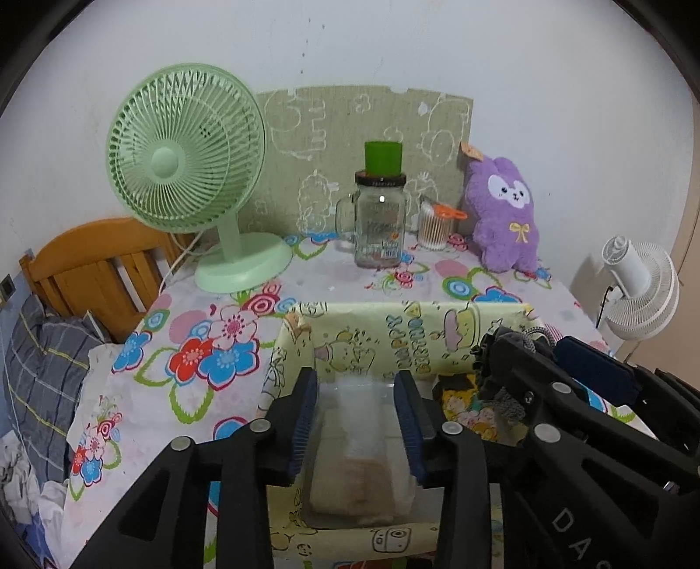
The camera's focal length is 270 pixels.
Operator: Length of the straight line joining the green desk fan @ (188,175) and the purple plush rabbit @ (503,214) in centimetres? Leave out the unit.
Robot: 44.7
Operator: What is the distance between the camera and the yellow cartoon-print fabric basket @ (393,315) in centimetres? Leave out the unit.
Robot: 18.9
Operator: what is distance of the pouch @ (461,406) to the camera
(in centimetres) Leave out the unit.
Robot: 18.9
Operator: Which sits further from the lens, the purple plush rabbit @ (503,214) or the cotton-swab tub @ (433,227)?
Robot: cotton-swab tub
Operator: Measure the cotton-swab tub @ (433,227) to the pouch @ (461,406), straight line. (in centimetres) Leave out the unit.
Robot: 32.6
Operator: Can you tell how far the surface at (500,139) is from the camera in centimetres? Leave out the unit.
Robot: 39.2
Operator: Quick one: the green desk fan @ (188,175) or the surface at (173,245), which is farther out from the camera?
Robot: surface at (173,245)
